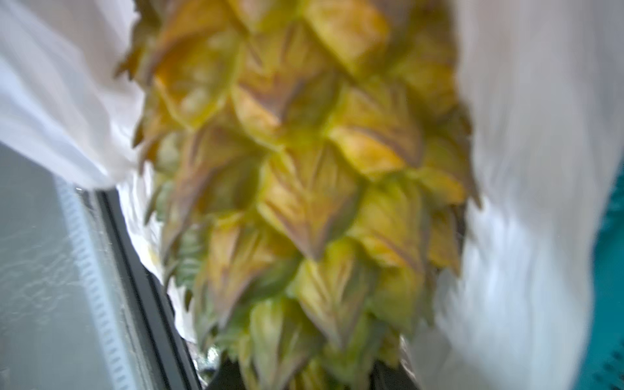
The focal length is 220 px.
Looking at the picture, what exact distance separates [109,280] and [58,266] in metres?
0.11

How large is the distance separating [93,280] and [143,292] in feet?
0.28

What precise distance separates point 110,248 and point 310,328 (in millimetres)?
349

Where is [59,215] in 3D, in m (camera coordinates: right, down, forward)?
(-0.366, 0.030, 0.316)

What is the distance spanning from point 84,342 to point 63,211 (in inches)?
6.82

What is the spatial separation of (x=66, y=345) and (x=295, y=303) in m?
0.45

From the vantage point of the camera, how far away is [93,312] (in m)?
0.29

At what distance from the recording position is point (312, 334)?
2.14 inches

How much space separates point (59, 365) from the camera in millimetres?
306

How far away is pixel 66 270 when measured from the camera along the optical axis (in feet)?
1.01

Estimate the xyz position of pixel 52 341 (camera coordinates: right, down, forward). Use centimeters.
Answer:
(-37.2, 19.7, 31.2)

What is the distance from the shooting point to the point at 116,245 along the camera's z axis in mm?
282

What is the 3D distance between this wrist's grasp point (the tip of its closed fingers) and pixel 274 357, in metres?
0.05

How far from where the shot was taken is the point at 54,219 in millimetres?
320

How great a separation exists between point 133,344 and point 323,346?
33.6cm

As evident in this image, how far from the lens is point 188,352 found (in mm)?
247

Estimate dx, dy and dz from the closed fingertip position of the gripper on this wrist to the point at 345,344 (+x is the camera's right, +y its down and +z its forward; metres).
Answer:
(0.008, -0.016, -0.041)

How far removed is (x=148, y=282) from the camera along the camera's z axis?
26.8cm

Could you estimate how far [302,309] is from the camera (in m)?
0.06

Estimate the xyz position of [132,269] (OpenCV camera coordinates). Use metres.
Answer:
(-0.227, 0.090, 0.276)
